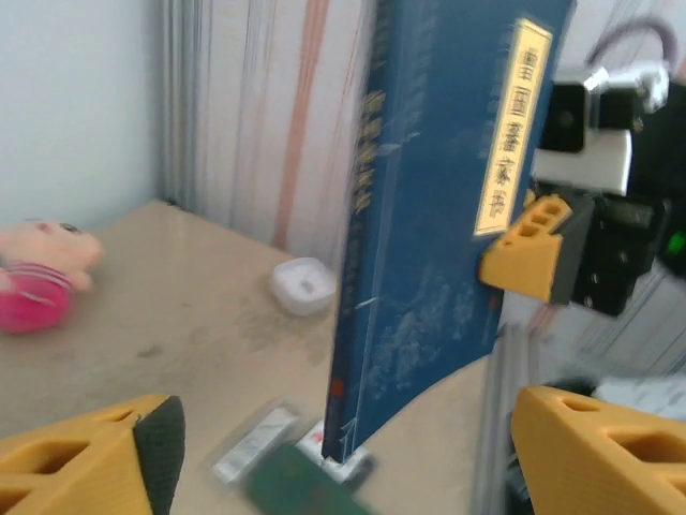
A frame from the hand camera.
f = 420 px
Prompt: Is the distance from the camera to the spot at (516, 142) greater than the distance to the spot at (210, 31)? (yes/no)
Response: No

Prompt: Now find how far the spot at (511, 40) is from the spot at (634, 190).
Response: 18 centimetres

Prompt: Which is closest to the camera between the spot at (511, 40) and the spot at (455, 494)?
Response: The spot at (511, 40)

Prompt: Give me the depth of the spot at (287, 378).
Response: 56 centimetres

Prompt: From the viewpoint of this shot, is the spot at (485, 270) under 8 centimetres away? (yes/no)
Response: No

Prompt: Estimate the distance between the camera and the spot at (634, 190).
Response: 28 centimetres

